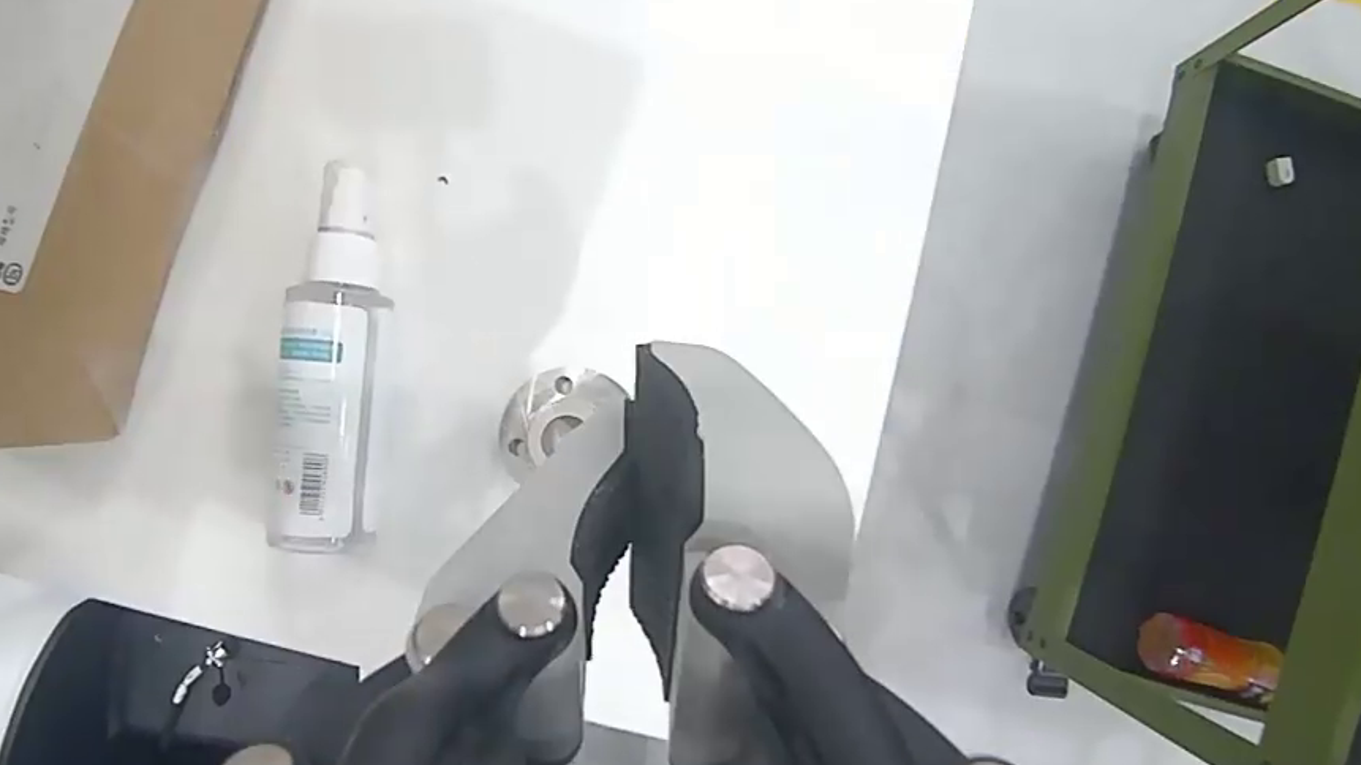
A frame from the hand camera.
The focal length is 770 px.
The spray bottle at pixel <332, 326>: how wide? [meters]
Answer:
~0.033 meters.
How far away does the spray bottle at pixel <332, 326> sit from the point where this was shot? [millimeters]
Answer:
~267 millimeters.
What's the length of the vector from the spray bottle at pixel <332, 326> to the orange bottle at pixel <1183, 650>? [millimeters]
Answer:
~850 millimeters.
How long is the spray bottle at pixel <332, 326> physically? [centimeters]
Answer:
~13.9 centimeters.
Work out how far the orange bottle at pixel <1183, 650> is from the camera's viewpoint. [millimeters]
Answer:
~744 millimeters.
